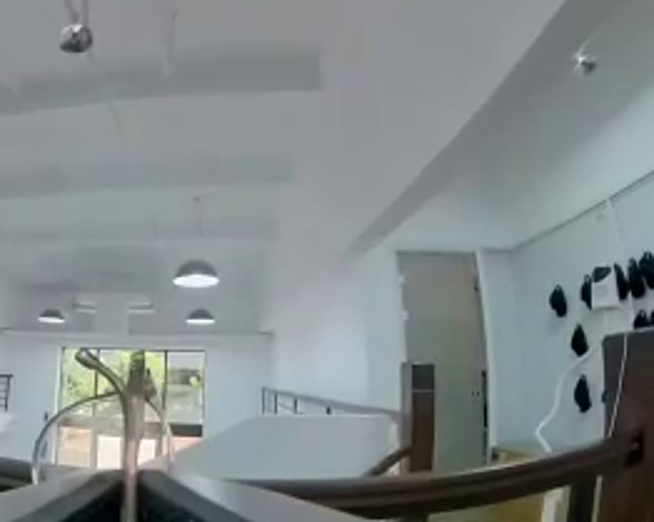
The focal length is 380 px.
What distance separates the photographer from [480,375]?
3.726 meters

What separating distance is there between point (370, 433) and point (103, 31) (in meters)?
3.314

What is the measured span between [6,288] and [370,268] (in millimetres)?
5533

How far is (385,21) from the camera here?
2.131 meters

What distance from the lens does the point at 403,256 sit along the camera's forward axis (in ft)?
12.448

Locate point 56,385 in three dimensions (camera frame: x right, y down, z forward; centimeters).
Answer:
(-389.4, 195.3, 446.9)

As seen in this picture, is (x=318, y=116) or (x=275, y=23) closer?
(x=275, y=23)

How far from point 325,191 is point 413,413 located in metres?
1.972

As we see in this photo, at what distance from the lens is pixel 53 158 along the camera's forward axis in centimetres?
326.2

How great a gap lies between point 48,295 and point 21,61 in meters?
4.044

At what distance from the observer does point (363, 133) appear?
262.9cm

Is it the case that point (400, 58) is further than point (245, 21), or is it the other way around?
point (245, 21)

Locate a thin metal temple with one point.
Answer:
(128, 490)

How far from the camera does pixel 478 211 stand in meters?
4.034

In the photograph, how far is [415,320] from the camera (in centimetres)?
365.5

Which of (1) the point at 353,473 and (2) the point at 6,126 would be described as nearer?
(1) the point at 353,473

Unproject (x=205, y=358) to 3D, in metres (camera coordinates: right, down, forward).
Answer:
(-1.752, 1.500, 5.491)

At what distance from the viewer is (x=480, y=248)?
13.047 feet
